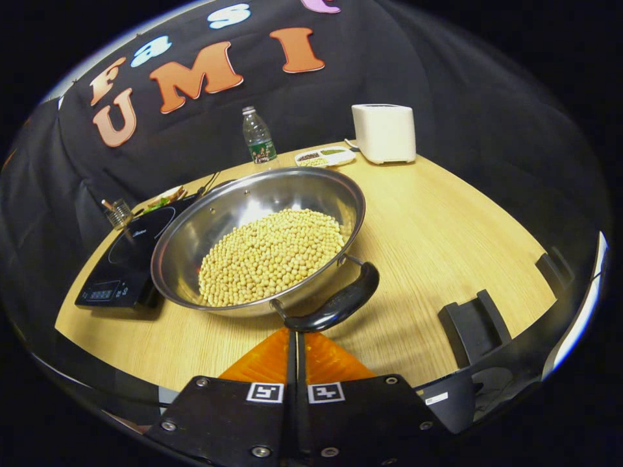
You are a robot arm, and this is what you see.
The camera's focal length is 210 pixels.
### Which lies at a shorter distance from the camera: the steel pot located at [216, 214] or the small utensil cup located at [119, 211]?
steel pot

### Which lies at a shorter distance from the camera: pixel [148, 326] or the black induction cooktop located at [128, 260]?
pixel [148, 326]

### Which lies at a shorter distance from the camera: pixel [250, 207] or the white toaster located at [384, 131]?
pixel [250, 207]

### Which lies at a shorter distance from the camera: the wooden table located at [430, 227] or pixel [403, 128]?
wooden table located at [430, 227]

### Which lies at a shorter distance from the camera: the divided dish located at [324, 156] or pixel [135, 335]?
pixel [135, 335]

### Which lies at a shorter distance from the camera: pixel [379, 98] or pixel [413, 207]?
pixel [413, 207]

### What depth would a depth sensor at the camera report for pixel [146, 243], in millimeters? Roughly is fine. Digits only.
302

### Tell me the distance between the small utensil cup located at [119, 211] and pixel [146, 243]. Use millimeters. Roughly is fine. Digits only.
530

